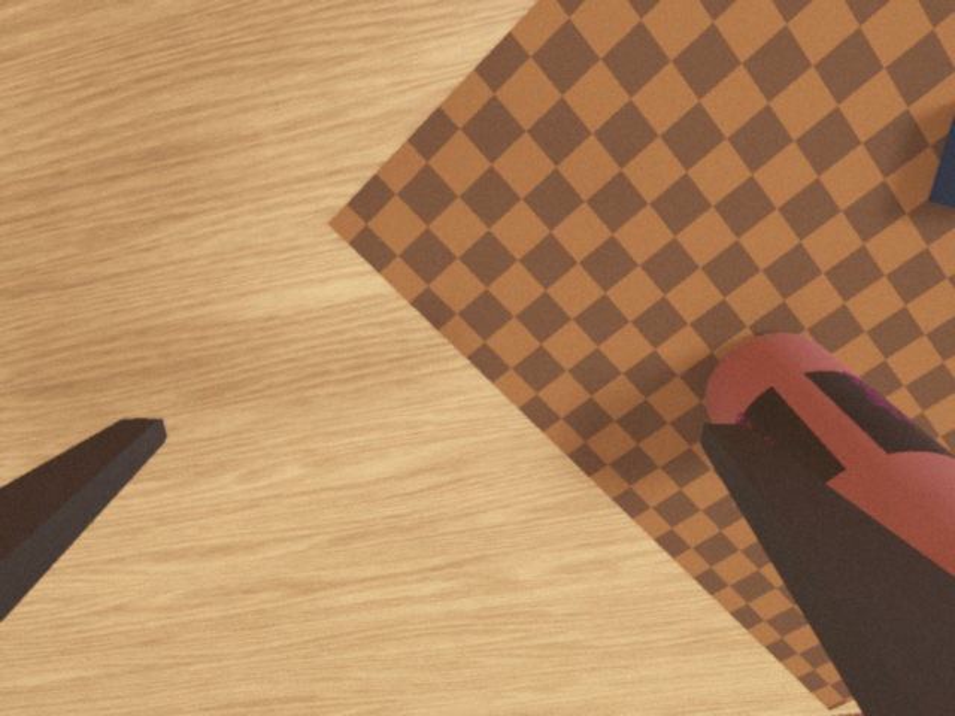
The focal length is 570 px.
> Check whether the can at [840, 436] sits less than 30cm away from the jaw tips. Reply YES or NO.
YES
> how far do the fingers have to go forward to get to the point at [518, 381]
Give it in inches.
Around 5.0in forward.
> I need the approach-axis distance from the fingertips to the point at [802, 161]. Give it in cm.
Roughly 12.2cm.
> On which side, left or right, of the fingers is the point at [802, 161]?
The answer is right.
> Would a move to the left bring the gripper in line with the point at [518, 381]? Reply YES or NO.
NO
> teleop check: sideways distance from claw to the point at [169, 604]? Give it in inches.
Probably 6.6in to the left.
